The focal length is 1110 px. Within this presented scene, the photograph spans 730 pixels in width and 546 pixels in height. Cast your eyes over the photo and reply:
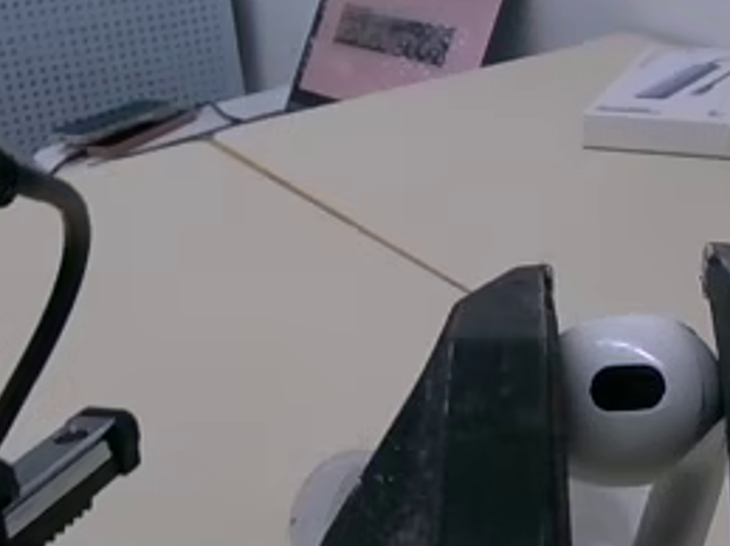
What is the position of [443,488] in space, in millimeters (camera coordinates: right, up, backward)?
(5, -13, -67)

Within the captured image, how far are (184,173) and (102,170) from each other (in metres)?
0.056

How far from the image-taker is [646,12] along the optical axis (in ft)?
2.875

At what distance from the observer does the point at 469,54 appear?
1.021 metres

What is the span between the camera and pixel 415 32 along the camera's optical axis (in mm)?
1084

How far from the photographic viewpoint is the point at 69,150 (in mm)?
1120

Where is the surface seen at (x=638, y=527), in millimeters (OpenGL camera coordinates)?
(24, -23, -98)

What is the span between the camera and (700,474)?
0.094m

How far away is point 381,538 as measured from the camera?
0.067 meters

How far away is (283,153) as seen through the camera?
28.87 inches

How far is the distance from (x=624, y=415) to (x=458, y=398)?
23 millimetres

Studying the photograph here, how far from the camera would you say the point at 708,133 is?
0.651 meters

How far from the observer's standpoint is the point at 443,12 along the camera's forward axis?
3.463ft

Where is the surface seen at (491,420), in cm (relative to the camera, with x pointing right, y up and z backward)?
(0.8, -0.9, -7.1)
